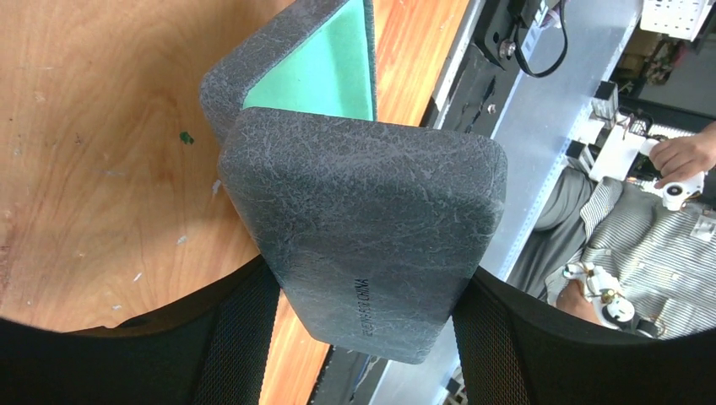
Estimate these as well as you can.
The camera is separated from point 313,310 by 14cm.
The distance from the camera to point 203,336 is 7cm.
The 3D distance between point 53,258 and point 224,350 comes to 8cm.
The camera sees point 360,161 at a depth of 7cm.
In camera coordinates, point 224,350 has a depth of 8cm.
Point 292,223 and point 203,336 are 3cm apart.
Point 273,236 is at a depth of 10cm.
